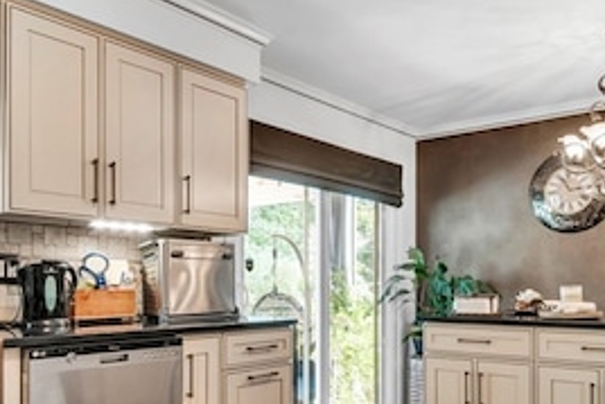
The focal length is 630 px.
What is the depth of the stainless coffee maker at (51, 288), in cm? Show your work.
Endpoints: (48, 259), (48, 322)
Real size ≈ 27.7 cm
Apparent size = 322 − 259 = 63 px
Distance = focal length × real size / apparent size = 630 × 27.7 / 63 = 277.0 cm
